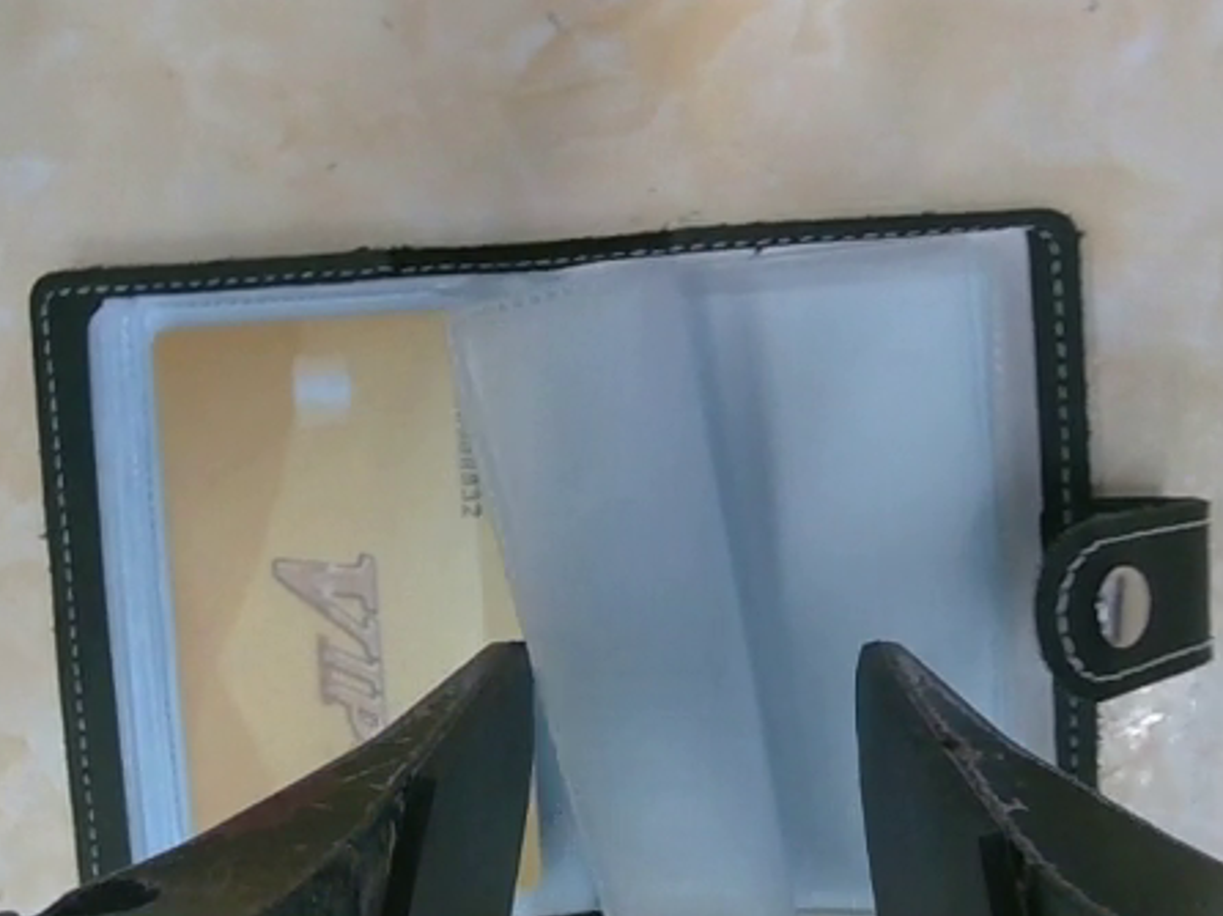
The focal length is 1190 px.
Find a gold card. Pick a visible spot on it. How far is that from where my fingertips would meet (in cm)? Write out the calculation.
Where the fingertips would meet: at (693, 668), depth ≈ 14.9 cm
Gold card: at (333, 538), depth ≈ 17.3 cm
Forward = object depth - fingertip depth = 17.3 - 14.9 = 2.4 cm
Right of the fingertips ≈ -5.3 cm
Down from the fingertips ≈ -1.5 cm
Distance = √(forward² + right² + down²) = √(2.4² + (-5.3)² + (-1.5)²) = 6.0 cm
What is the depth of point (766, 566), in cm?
16.9
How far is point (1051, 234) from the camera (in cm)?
16.8
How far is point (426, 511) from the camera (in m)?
0.171
